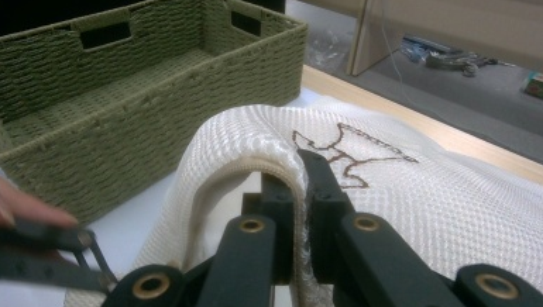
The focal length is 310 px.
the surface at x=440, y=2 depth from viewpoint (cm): 153.9
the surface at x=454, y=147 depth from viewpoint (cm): 45.7
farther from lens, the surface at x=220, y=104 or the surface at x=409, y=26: surface at x=409, y=26
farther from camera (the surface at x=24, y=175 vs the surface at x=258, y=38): surface at x=258, y=38
